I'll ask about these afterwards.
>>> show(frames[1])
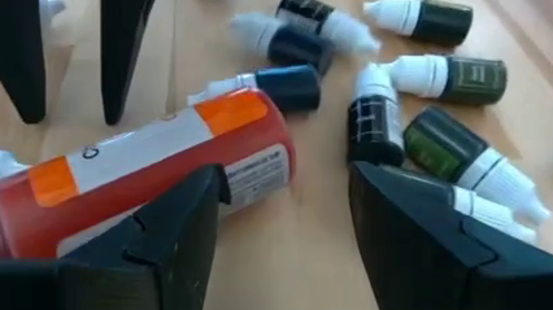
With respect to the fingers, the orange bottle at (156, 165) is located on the left.
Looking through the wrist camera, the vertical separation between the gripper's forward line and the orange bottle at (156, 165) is 0.6 centimeters up.
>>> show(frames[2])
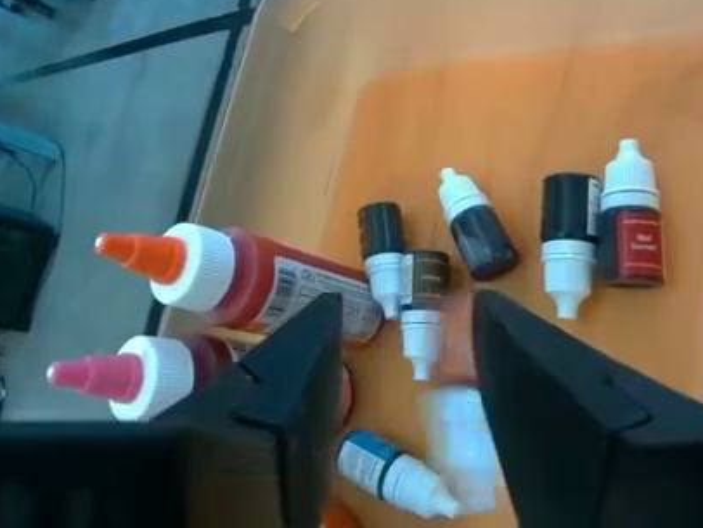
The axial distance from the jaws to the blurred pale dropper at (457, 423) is 7.0 centimeters.
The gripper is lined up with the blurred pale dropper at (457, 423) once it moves 2.5 centimeters right and 8.3 centimeters down.
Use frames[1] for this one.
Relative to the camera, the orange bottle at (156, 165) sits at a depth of 10.6 centimeters.
